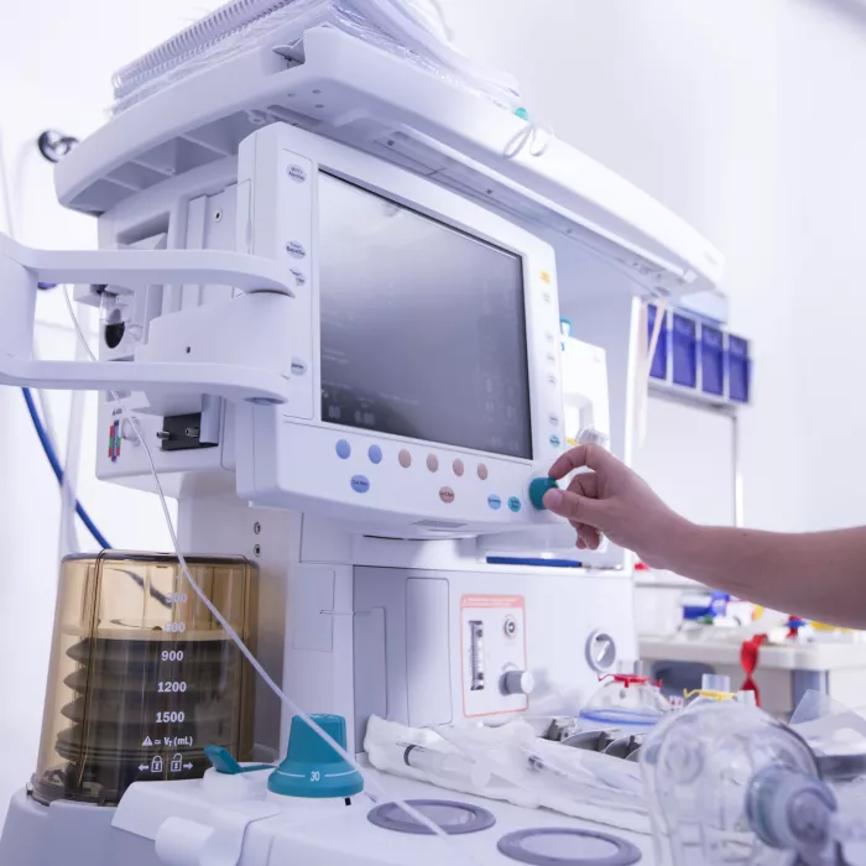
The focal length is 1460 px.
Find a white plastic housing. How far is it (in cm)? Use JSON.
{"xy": [301, 428], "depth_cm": 110.8}
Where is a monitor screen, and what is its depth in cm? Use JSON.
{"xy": [418, 325], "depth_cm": 124.2}
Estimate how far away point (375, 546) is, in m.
1.294
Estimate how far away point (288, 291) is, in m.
1.115
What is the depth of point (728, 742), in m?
0.907
